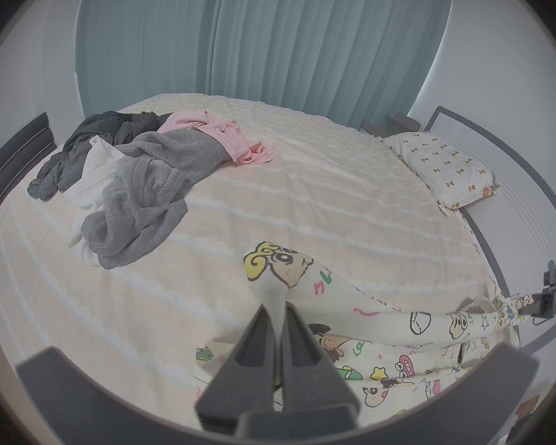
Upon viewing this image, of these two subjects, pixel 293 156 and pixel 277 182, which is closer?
pixel 277 182

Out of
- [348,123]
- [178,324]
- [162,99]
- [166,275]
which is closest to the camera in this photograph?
[178,324]

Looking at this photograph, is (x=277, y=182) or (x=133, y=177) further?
(x=277, y=182)

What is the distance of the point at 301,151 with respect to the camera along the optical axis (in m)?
0.431

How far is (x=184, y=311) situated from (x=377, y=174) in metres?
0.630

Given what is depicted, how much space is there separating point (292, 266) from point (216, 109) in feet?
2.718

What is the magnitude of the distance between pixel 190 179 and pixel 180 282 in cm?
19.0

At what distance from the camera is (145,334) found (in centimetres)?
12.3

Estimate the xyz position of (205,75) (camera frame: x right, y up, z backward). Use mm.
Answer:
(-539, 1096, -881)

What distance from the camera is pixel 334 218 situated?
0.299 metres

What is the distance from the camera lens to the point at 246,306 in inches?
6.58

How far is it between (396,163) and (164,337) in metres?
0.962

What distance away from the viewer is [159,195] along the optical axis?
21.8 centimetres

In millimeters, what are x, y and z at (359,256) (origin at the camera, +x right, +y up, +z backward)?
(131, -55, -244)

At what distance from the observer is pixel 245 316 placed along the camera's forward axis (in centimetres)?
16.1

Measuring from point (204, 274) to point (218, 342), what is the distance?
3.14 inches

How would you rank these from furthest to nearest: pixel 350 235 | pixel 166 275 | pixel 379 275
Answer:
pixel 350 235 > pixel 379 275 > pixel 166 275

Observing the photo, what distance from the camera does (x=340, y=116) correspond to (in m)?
1.178

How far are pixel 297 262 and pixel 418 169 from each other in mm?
925

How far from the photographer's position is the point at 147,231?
18.2cm

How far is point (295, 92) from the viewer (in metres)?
1.039

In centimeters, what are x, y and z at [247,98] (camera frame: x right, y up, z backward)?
(-24.1, 97.0, -106.8)

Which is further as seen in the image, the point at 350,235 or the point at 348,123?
the point at 348,123
